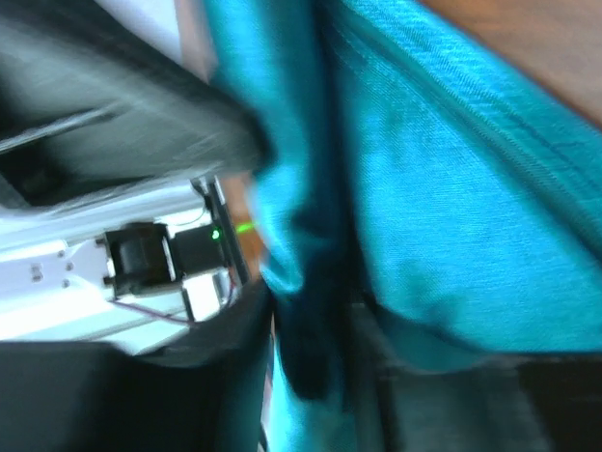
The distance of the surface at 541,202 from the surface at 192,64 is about 8 cm.
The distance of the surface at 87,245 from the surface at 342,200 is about 40 cm.
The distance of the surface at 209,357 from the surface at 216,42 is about 8 cm.
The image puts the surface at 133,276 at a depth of 43 cm.
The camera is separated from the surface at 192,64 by 10 cm.
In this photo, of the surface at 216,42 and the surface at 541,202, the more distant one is the surface at 216,42.
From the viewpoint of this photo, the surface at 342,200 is 11 cm away.
